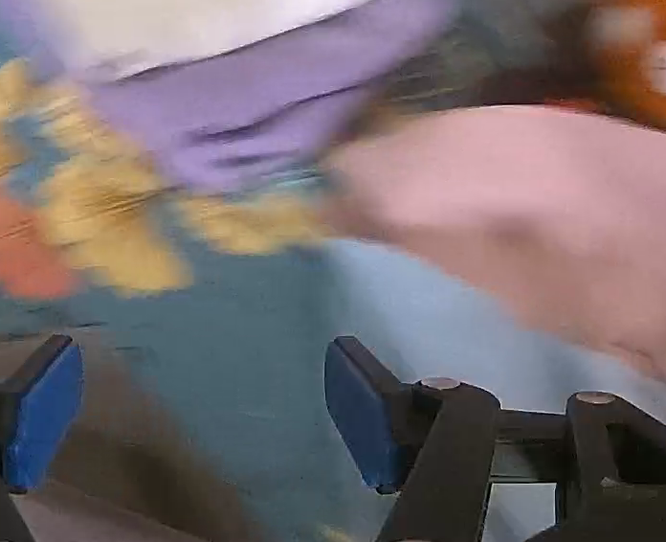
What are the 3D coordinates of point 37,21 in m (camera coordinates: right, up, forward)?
(-0.136, 0.116, 0.296)

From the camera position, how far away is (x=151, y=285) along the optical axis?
0.929 ft

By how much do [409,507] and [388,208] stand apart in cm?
26.9

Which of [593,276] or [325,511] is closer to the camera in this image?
[325,511]

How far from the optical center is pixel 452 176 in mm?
350

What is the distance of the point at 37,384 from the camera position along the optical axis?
9.7 cm

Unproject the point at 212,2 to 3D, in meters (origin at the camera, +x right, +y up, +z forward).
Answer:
(-0.057, 0.132, 0.330)

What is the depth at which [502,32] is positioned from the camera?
0.504 meters

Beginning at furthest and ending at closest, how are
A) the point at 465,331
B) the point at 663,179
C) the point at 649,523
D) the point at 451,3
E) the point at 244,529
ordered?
the point at 451,3, the point at 663,179, the point at 465,331, the point at 244,529, the point at 649,523

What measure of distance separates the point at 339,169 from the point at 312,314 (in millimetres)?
75

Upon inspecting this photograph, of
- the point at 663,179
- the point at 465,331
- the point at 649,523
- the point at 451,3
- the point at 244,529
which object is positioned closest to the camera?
the point at 649,523

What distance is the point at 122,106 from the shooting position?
297mm

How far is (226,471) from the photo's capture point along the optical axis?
25.9 centimetres

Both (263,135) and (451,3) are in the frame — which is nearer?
(263,135)

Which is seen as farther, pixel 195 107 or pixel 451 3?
pixel 451 3

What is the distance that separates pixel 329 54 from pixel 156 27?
0.101 metres

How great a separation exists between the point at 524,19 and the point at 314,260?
0.300 meters

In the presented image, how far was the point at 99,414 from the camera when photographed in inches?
9.50

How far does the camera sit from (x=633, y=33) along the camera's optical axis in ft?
1.099

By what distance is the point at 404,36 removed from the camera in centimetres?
39.7

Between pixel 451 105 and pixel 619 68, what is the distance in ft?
0.403

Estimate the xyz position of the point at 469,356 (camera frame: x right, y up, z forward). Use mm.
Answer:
(58, -37, 298)

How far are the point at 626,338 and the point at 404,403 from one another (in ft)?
1.022
